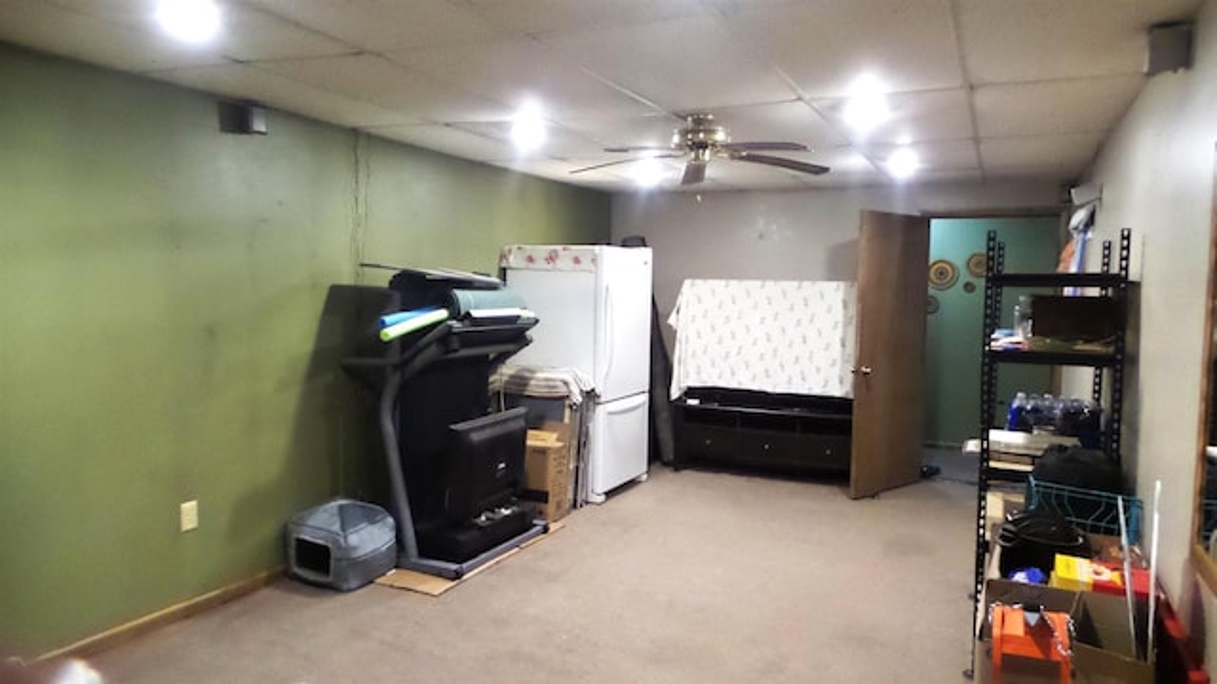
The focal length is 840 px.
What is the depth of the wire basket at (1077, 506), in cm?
270.4
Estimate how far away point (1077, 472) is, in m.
2.742
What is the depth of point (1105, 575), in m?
2.154
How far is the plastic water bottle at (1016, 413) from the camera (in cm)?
361.5
